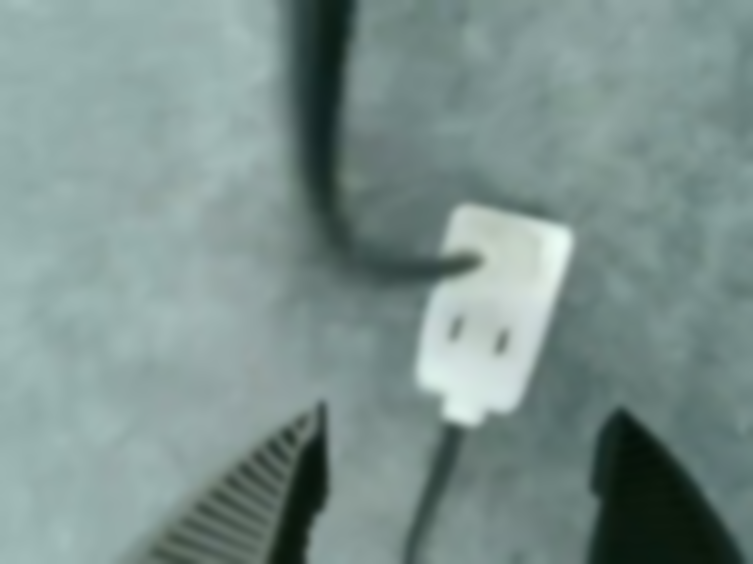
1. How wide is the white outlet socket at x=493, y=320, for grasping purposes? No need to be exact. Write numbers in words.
Three centimetres
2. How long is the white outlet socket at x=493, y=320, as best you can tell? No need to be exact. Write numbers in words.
Six centimetres
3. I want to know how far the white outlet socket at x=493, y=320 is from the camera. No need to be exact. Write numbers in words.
Fifteen centimetres
